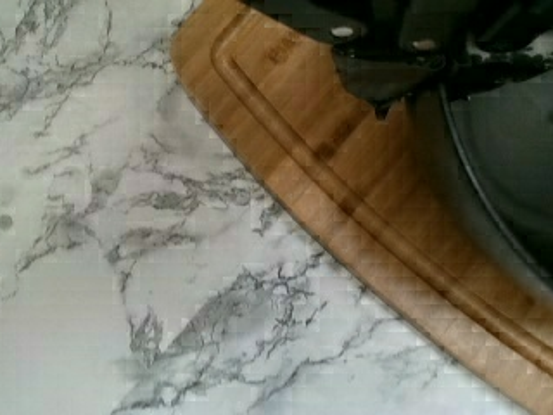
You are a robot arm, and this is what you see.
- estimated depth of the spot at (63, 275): 23.7 cm
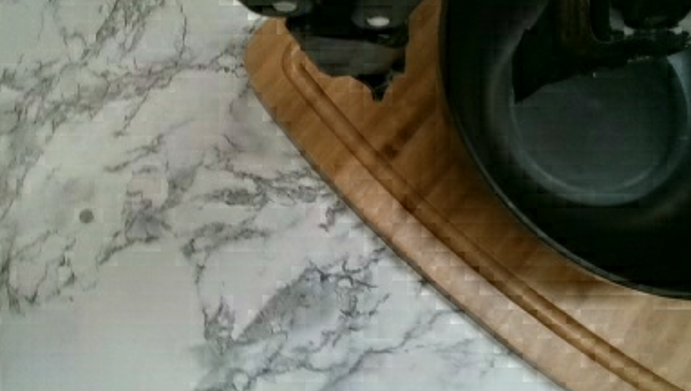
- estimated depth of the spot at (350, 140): 25.1 cm
